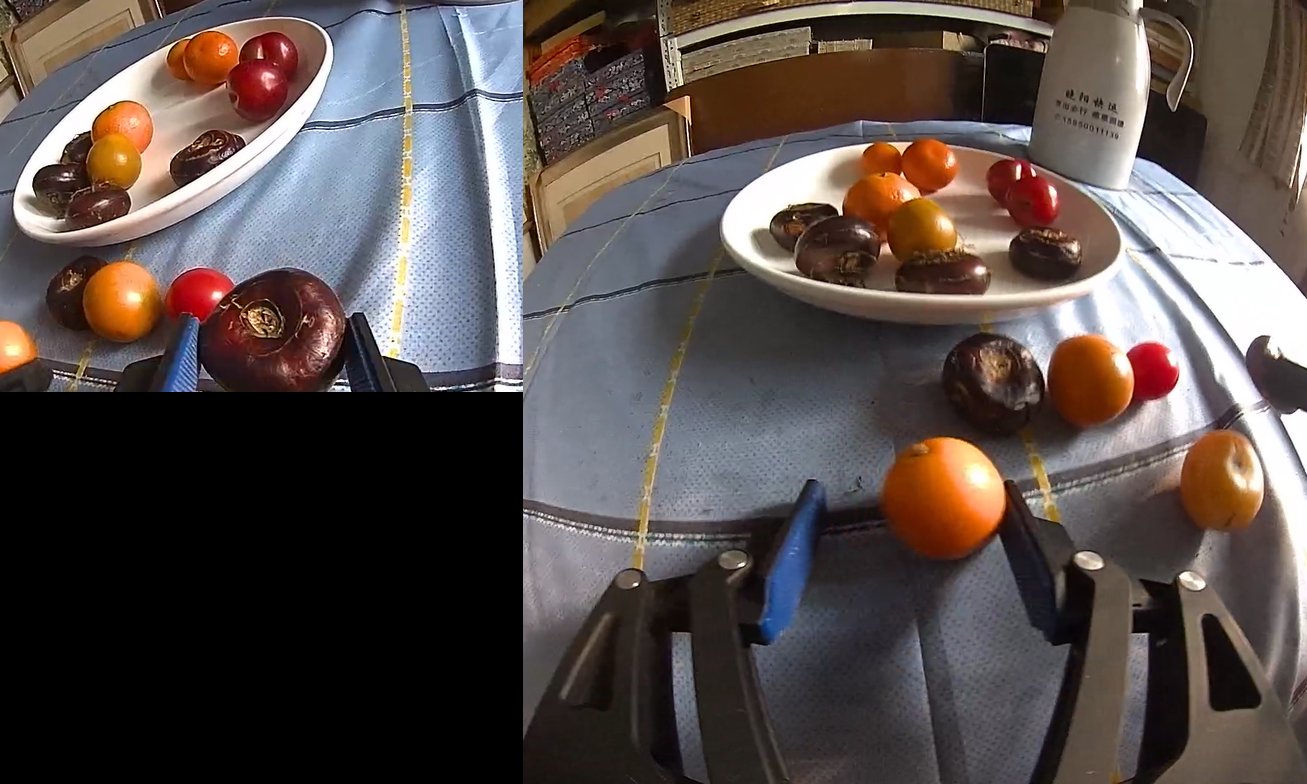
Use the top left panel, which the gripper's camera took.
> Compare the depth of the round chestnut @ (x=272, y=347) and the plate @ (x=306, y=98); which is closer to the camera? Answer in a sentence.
Depth-wise, of the round chestnut @ (x=272, y=347) and the plate @ (x=306, y=98), the nearer is the round chestnut.
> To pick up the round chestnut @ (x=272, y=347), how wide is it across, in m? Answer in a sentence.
Edge to edge, the round chestnut @ (x=272, y=347) spans 0.040 metres.
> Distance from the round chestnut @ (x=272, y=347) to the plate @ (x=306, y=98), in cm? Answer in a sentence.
Taking depth into account, the plate @ (x=306, y=98) and the round chestnut @ (x=272, y=347) are 15.1 centimetres apart.
